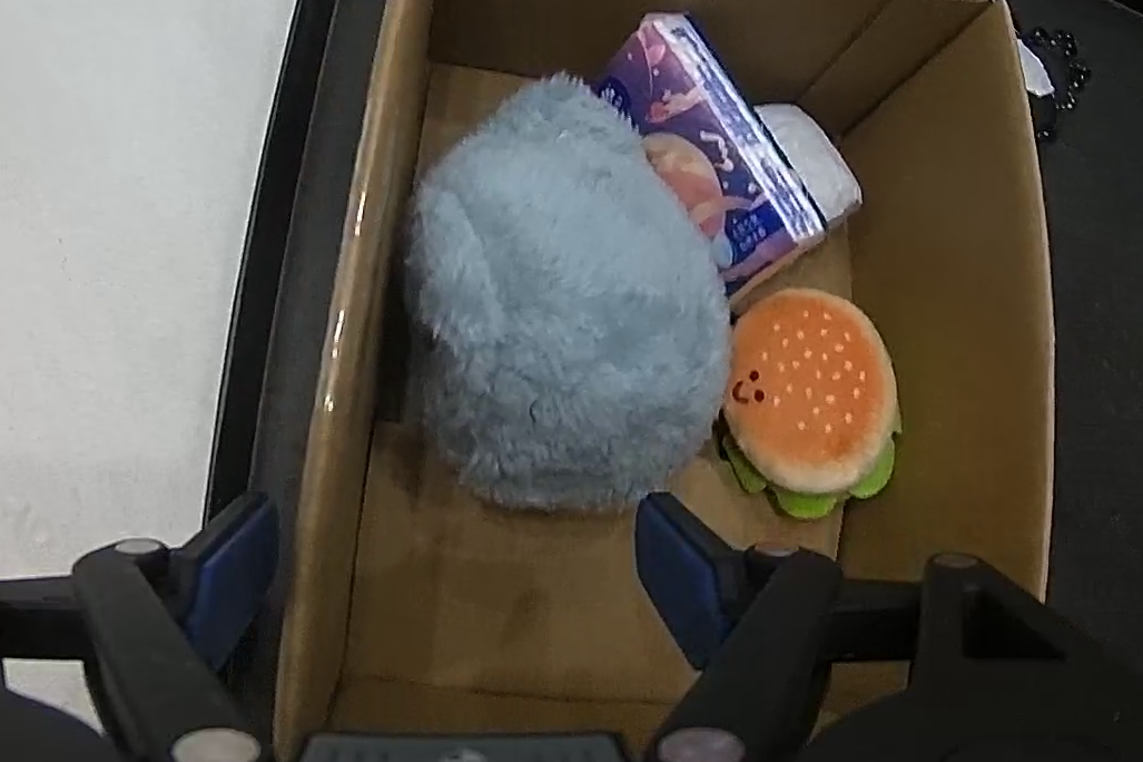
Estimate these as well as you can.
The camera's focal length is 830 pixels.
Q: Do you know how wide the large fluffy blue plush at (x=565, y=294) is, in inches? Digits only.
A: 2.6
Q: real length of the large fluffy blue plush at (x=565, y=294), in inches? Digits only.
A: 3.9
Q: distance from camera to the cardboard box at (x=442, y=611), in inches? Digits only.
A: 8.3
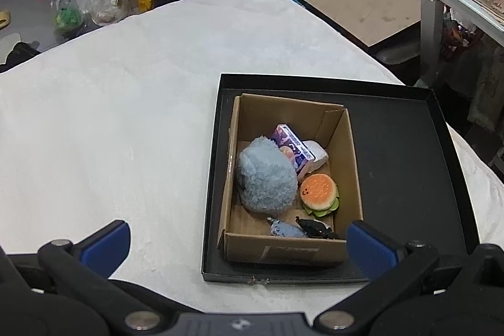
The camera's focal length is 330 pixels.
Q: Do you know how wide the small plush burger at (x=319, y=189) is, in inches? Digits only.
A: 1.9
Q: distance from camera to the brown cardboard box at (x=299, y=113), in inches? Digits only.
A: 17.9
